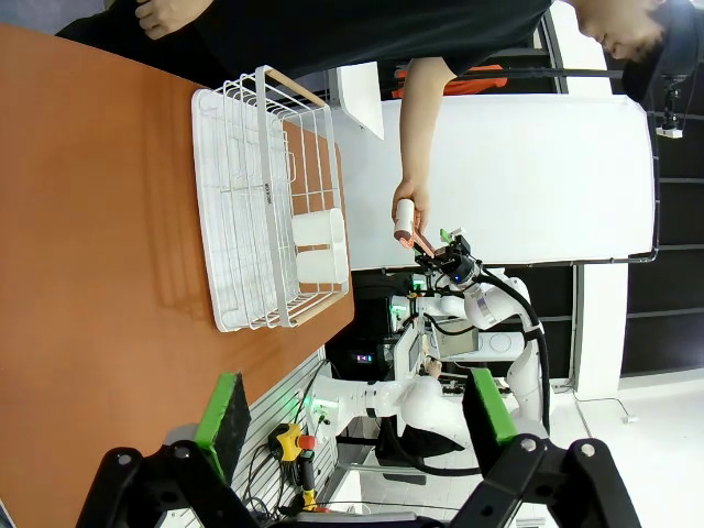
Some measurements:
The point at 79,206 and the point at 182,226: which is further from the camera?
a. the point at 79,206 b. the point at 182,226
b
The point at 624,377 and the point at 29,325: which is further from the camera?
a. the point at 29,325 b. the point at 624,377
b
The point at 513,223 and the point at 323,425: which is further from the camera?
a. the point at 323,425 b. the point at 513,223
b
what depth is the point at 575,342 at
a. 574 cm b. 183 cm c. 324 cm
c
